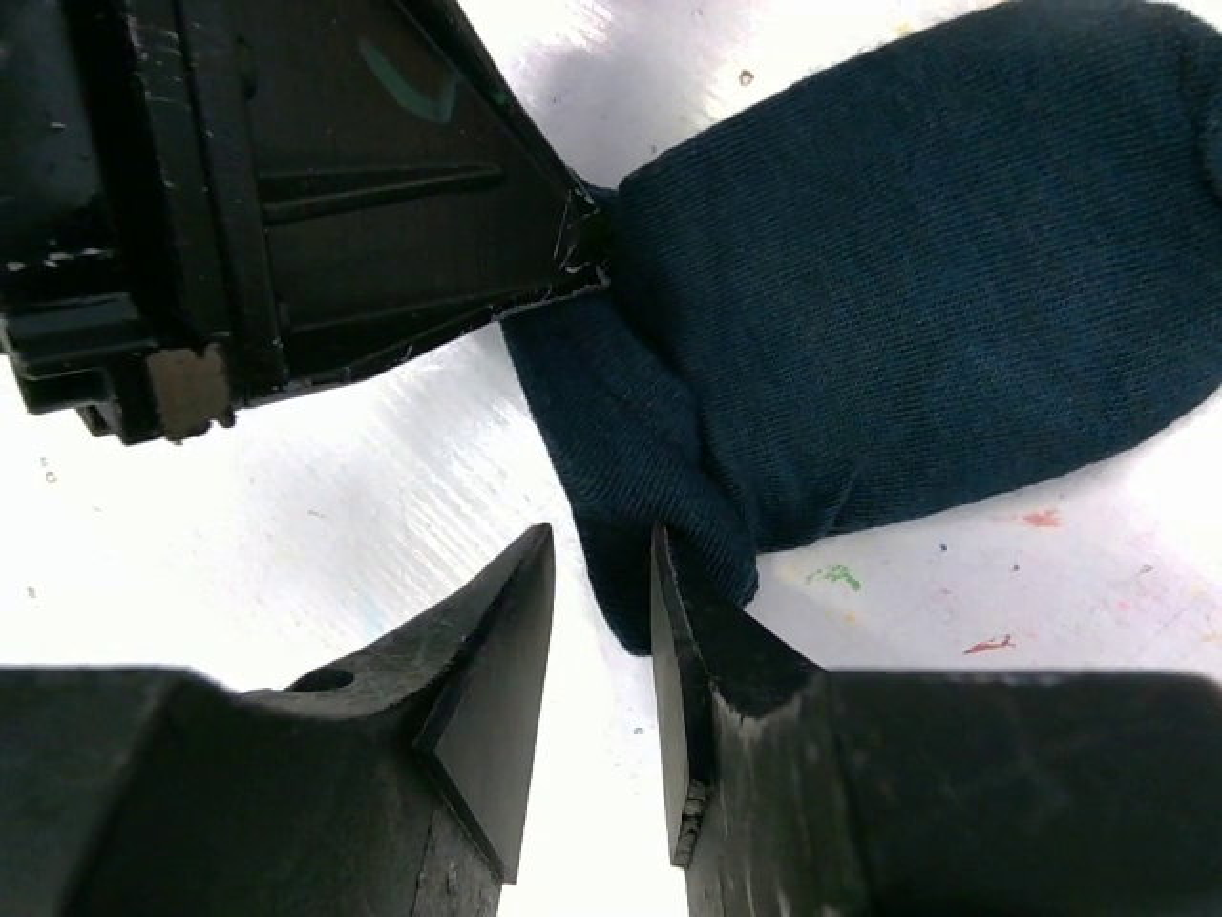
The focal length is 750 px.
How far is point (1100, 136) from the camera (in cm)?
12.3
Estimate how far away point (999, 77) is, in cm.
12.7
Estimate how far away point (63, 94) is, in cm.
6.4
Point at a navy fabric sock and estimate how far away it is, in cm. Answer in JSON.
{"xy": [919, 287], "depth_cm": 13.6}
